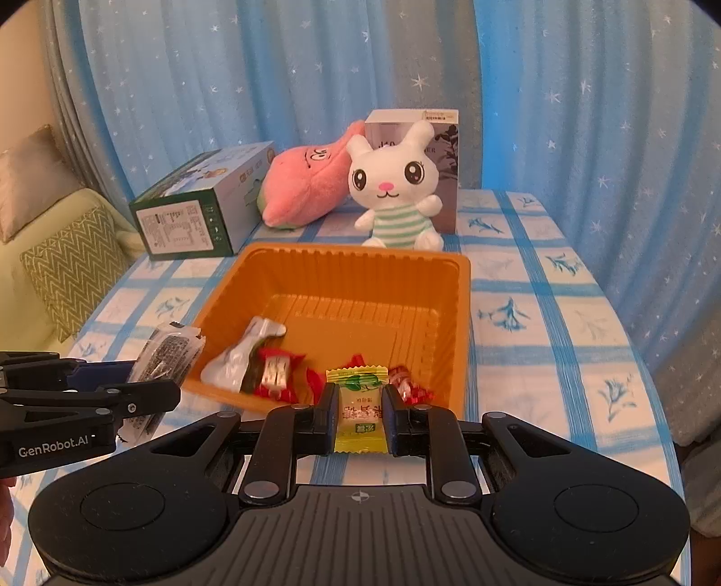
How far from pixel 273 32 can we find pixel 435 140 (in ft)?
1.726

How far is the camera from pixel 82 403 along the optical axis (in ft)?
0.358

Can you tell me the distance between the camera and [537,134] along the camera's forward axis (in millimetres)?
549

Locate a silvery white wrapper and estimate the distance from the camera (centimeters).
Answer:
(240, 361), 33.1 centimeters

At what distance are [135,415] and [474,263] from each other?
441 millimetres

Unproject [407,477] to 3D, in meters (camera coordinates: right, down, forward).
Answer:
(0.041, 0.142, 0.264)

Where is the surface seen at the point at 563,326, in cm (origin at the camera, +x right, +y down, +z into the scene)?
(24.7, 1.7, 35.6)

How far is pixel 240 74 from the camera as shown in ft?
2.120

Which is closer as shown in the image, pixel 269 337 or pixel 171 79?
pixel 269 337

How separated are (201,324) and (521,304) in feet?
1.239

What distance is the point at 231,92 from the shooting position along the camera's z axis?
26.56 inches

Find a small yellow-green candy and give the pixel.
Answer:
(360,406)

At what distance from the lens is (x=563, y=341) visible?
1.117 ft

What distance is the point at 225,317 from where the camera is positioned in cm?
36.5

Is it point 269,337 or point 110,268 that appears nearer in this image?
point 269,337

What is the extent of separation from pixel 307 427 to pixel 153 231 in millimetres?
590

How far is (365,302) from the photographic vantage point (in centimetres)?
41.4

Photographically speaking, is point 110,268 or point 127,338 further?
point 110,268

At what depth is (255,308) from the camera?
410mm
